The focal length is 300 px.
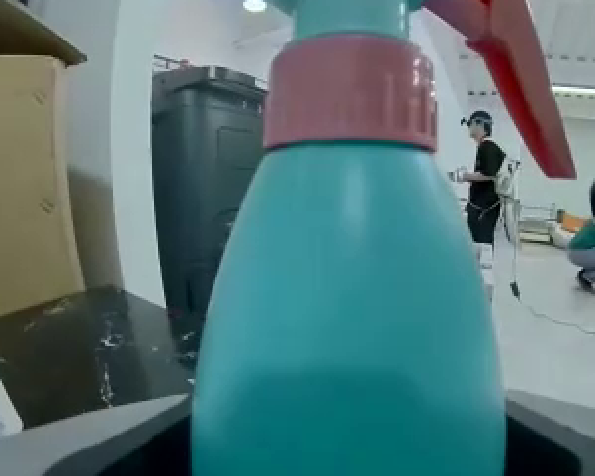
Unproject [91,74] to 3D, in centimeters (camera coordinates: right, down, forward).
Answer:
(-47.8, -37.5, 58.4)

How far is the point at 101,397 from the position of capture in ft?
0.598

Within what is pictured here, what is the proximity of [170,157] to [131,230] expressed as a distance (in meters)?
0.328

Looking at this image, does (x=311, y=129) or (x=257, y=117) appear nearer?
(x=311, y=129)

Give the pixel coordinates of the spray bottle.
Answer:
(344, 403)

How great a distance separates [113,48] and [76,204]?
40.8cm

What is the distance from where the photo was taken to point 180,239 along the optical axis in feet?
2.924

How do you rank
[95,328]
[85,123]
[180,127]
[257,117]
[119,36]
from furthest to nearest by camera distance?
[257,117], [180,127], [85,123], [119,36], [95,328]

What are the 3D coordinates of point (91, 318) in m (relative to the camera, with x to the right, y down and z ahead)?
(-0.225, 0.084, 0.290)

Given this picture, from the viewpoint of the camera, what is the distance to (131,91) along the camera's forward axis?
0.566m

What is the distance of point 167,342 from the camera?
0.861 ft

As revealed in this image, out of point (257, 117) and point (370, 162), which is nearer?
point (370, 162)

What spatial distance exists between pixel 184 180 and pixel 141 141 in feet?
0.862

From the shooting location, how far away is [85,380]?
0.198 m

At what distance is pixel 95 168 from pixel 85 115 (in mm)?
143

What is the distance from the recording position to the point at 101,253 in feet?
2.127

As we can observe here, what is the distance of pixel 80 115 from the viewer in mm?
638

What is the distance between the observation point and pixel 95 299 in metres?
0.339
